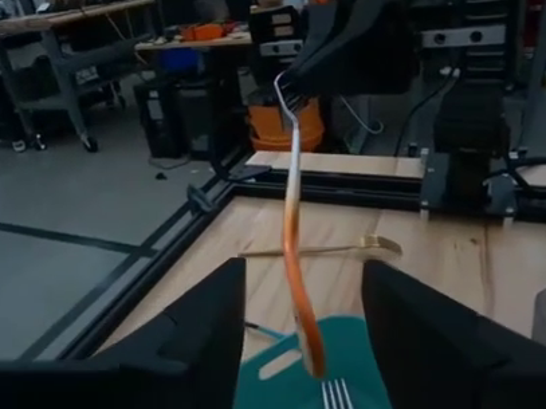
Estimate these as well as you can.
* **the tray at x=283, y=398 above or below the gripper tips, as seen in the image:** below
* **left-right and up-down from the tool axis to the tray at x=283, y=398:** 0.1 centimeters to the left; 22.5 centimeters down
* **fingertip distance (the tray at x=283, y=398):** 29.8 centimeters
